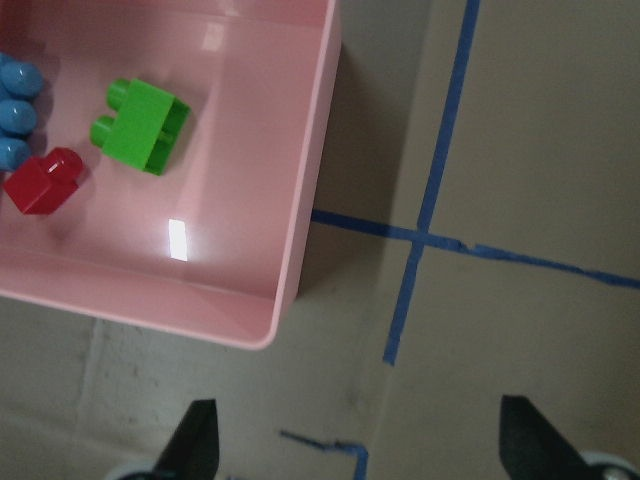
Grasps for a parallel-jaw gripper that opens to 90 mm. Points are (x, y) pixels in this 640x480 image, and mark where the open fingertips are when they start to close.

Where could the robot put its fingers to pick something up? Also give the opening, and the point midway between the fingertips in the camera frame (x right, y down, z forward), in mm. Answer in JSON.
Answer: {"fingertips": [[104, 107], [186, 145]], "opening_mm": 78, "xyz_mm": [-144, -92, 379]}

